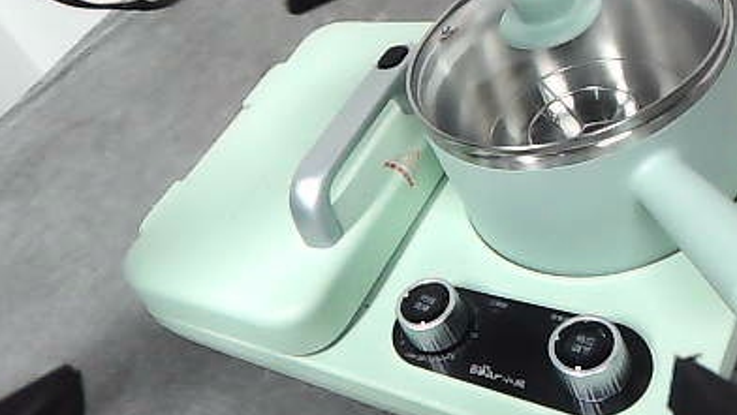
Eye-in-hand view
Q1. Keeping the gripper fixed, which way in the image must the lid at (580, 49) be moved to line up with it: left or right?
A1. Left

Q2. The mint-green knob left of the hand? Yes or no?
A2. No

